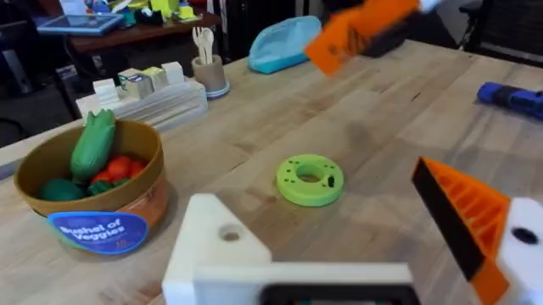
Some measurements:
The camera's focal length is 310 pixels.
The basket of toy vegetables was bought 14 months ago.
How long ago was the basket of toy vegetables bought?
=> 14 months ago.
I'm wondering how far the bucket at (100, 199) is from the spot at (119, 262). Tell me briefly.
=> Around 10 cm, point to point.
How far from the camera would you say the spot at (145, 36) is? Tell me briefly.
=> About 137 cm from the camera.
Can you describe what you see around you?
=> I'm looking over a light wooden tabletop with a lime-green ring near the middle and white and orange gripper parts close to me. On the left is a brown basket of toy vegetables, with a clear tray of small boxes and a cup of wooden utensils behind it. Further back are a light-blue container, a dark blue object on the right, and a cluttered table in the background.
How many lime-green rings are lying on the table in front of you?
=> One.
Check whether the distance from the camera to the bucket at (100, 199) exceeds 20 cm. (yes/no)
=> Yes.
